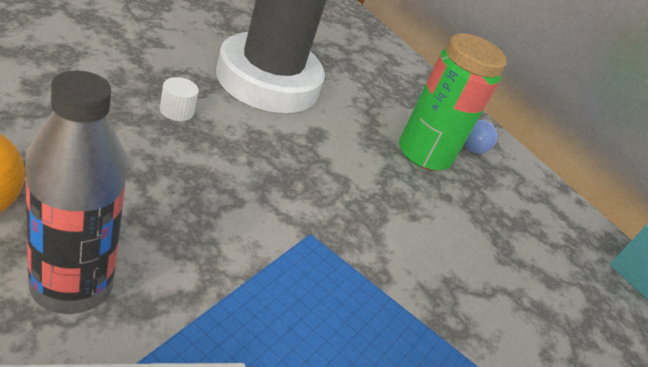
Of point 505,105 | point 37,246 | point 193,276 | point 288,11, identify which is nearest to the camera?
point 37,246

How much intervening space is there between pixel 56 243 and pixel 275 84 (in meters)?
0.326

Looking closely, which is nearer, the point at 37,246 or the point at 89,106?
the point at 89,106

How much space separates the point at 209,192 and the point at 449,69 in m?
0.262

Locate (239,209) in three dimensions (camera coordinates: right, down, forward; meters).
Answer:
(-0.075, 0.023, 0.529)

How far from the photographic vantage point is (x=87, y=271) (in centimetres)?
38.4

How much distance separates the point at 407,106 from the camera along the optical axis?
0.754 m

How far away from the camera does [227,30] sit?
0.760 meters

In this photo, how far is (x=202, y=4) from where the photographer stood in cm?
79.2

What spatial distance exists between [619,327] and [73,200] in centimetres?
49.2

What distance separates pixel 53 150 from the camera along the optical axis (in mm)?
327

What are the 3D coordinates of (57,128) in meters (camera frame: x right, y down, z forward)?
(-0.144, -0.030, 0.324)

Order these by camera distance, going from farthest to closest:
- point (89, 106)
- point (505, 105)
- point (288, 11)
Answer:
point (505, 105) > point (288, 11) > point (89, 106)

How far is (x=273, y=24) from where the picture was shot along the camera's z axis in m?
0.612

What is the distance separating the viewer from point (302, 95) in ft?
2.129

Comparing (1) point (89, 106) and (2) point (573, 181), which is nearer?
(1) point (89, 106)

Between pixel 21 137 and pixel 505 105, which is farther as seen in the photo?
pixel 505 105

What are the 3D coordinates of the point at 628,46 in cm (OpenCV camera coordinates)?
(36.2, -16.3, 71.2)

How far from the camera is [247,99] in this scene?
0.642m

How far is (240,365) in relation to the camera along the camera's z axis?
15.25 inches

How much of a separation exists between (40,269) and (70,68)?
0.294m

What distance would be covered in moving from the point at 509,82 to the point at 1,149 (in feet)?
2.172

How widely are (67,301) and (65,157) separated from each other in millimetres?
120
